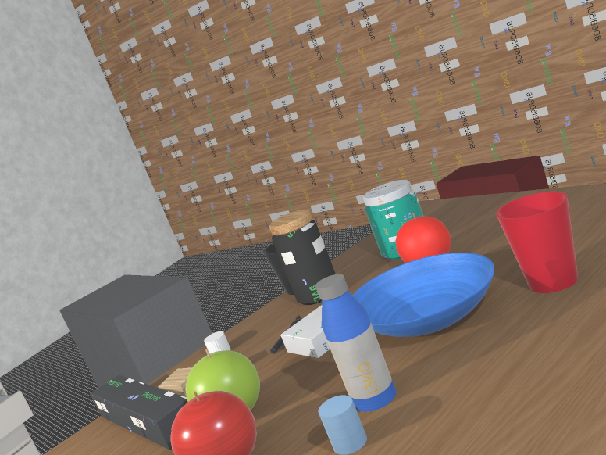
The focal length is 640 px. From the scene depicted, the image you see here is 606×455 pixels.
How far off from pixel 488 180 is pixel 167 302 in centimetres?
110.5

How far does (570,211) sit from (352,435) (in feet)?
1.810

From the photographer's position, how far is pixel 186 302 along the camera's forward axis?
7.019ft

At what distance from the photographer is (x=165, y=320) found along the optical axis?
6.851 feet

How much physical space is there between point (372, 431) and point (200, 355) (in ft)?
1.327

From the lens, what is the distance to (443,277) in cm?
83.9

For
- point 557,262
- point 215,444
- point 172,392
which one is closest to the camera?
point 215,444

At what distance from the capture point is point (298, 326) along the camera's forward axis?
83.8cm

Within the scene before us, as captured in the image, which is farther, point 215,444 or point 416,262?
point 416,262

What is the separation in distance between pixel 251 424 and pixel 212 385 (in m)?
0.084

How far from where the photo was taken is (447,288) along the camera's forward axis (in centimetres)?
82.6

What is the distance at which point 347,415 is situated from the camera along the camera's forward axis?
0.577 metres

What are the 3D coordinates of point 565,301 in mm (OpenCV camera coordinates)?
(290, 82, 703)

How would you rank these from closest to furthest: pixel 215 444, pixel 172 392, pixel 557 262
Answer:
pixel 215 444
pixel 557 262
pixel 172 392

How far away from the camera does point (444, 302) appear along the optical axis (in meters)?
0.803

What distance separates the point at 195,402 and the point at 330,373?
185 millimetres

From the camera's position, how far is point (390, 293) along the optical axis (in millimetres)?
849

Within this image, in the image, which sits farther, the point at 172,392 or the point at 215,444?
the point at 172,392

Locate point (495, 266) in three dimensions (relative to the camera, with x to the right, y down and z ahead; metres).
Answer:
(0.260, 0.053, 0.858)

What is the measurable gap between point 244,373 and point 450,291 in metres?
0.293

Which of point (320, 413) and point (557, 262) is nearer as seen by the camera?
point (320, 413)

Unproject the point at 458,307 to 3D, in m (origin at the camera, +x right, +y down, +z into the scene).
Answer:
(0.169, 0.087, 0.694)

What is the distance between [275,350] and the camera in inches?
33.50
